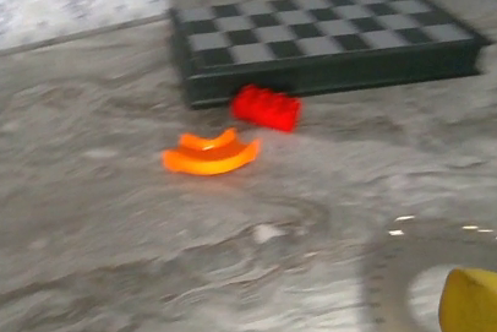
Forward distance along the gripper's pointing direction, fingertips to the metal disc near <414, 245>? Roughly 21.9 cm ahead of the tips.
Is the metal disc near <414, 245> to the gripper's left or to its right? For the metal disc near <414, 245>, it's right.
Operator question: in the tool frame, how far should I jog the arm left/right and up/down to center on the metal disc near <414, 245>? Shift 16.6 cm to the right and 17.2 cm down.
